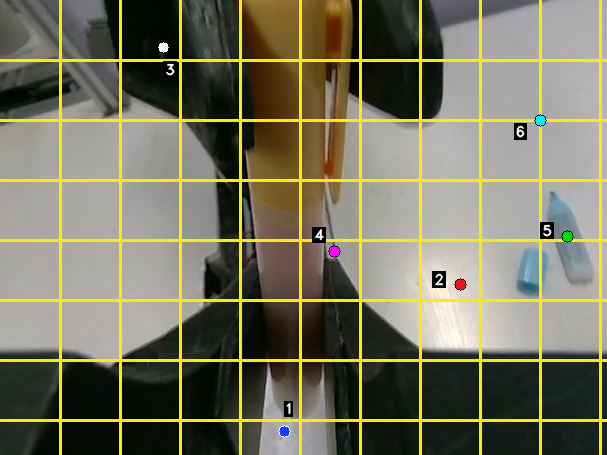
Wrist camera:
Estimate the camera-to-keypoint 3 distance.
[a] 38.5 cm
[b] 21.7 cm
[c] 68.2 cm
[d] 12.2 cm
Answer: d
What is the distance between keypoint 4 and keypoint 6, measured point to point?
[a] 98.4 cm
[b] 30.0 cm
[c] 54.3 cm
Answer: b
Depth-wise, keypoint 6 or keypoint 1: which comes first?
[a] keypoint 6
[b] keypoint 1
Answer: b
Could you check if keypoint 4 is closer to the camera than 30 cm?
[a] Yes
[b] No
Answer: b
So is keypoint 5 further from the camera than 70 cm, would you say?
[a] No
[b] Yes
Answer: a
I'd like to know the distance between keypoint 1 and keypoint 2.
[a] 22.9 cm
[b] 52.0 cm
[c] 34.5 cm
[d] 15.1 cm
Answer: a
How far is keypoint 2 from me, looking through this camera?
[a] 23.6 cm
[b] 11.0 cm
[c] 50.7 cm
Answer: c
